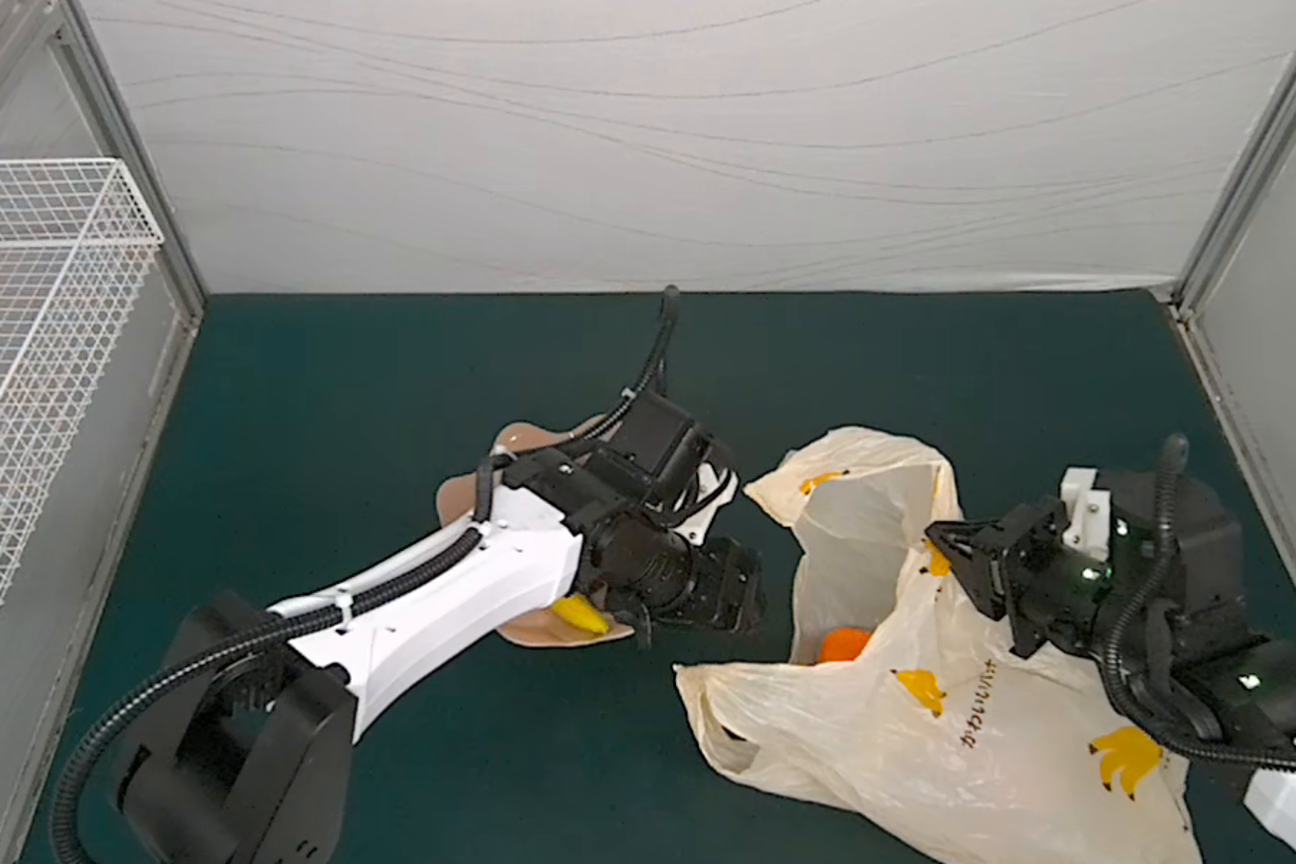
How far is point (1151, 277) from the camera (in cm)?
128.7
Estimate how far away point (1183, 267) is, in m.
1.259
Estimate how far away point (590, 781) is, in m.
0.893
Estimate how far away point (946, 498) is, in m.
0.793
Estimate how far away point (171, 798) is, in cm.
47.3
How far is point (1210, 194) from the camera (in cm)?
118.0
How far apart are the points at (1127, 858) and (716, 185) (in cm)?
75.8
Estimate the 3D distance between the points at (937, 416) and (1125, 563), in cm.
56.7
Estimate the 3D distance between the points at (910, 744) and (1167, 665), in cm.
19.8
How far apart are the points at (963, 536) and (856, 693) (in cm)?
14.4
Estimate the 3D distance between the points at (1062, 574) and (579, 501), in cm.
31.8
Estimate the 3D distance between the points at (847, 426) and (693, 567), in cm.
19.5
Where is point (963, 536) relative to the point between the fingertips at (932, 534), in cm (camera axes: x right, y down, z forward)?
1.8, -0.2, -2.1
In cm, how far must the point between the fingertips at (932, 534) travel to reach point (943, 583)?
4.9
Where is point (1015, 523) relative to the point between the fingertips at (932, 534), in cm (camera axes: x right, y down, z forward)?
3.1, -2.0, -9.2
